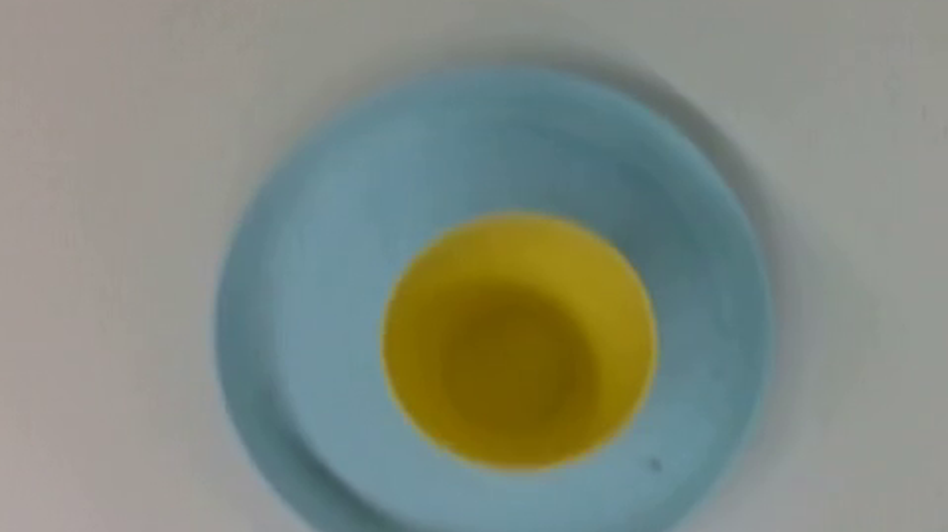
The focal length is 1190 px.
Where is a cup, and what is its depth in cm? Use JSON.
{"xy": [515, 339], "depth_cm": 40.4}
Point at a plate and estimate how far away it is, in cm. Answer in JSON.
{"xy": [303, 297], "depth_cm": 40.3}
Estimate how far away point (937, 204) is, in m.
0.42
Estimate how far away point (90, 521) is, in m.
0.40
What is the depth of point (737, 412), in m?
0.41
